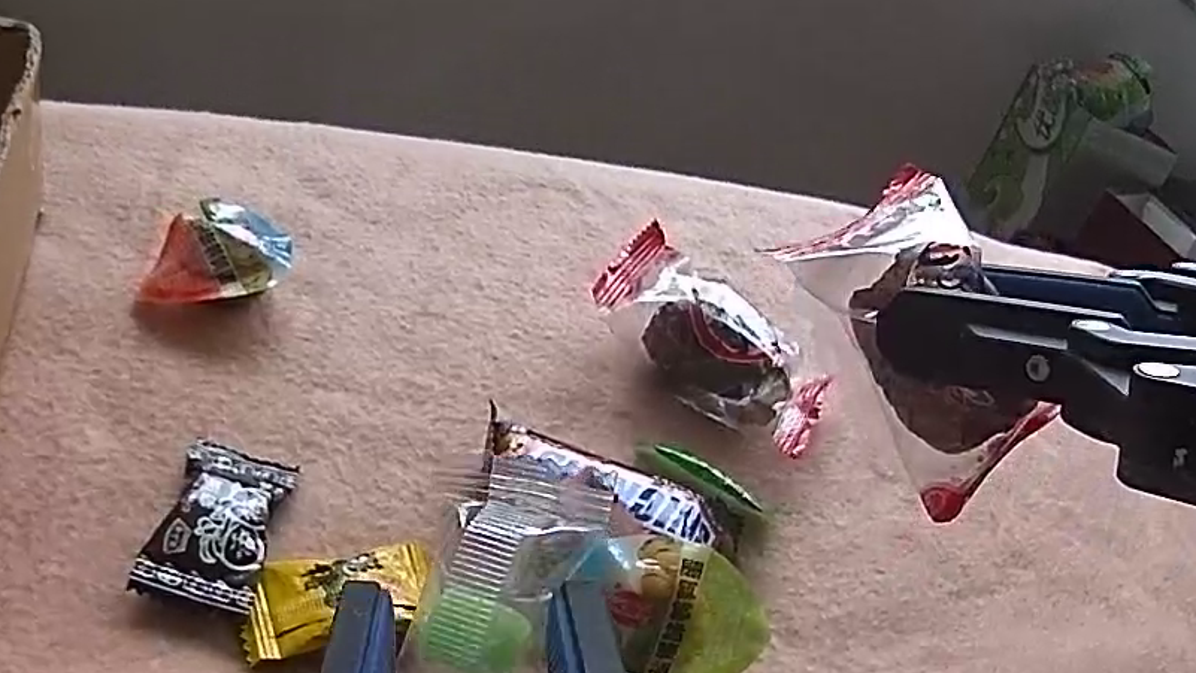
Would nudging the green candy near (475, 628) leftward in the camera's view give it more room from the green round pack near (692, 599)?
Yes.
Panning which way, right or left, would be a mistake if you want the black packet near (214, 531) centred in the shot?
Right.
If the two objects switched spots, which would shift left in the camera's view, the green candy near (475, 628) or the red-blue candy near (214, 255)?
The green candy.
Taking horizontal pixel position as a number rising toward the right, does the green round pack near (692, 599) score higher than the red-blue candy near (214, 255)?
Yes.
